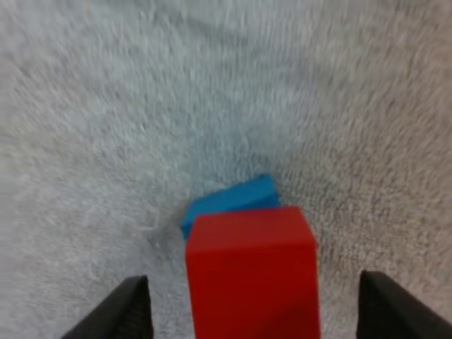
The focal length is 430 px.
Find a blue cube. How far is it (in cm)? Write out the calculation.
Location: (233, 200)
Edge pixels: (180, 222), (275, 188)
Size in pixels = √((275 − 180)² + (222 − 188)²) = 101 px
Physical size ≈ 4.0 cm
Depth = focal length × physical size ÷ size in pixels = 430 × 4.0 ÷ 101 = 17.0 cm
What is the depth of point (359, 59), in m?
0.181
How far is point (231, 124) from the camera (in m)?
0.190
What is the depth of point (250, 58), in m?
0.181
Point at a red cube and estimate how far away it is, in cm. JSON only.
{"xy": [251, 271], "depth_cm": 12.1}
